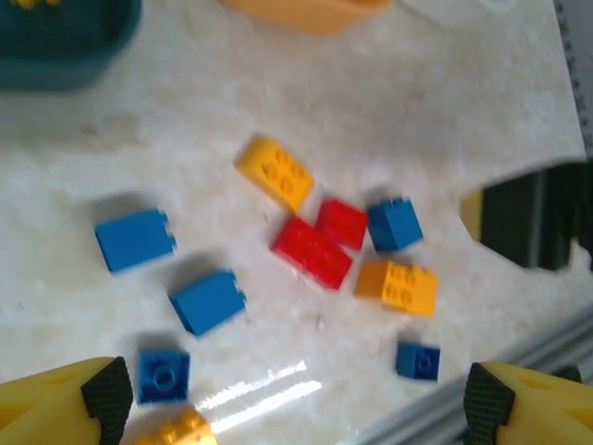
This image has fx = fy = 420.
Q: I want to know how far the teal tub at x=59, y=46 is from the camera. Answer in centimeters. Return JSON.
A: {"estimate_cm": 27.4}
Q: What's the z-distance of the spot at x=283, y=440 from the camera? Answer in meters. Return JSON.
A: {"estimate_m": 0.321}
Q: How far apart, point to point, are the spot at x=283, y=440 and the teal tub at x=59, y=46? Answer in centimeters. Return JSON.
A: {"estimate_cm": 32.6}
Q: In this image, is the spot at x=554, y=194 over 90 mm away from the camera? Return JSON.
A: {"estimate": true}
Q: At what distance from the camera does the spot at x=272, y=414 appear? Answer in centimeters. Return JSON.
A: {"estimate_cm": 31.9}
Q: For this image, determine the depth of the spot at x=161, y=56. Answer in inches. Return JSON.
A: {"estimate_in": 12.1}
